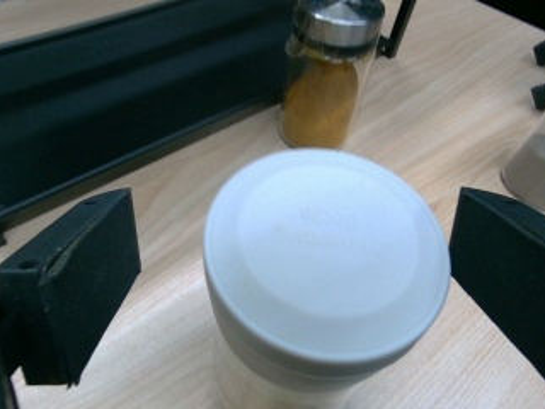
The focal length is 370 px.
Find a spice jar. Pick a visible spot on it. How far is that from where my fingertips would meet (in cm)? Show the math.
Where the fingertips would meet: at (295, 229), depth ≈ 11.4 cm
Spice jar: at (334, 33), depth ≈ 21.5 cm
Ahead = object depth - fingertip depth = 21.5 - 11.4 = 10.1 cm
Right of the fingertips ≈ 3.2 cm
Down from the fingertips ≈ -10.8 cm
Straight-line distance = √(ahead² + right² + down²) = √(10.1² + 3.2² + (-10.8)²) = 15.1 cm
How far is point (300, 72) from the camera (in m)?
0.241
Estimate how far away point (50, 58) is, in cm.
33.0
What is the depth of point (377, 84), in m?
0.347
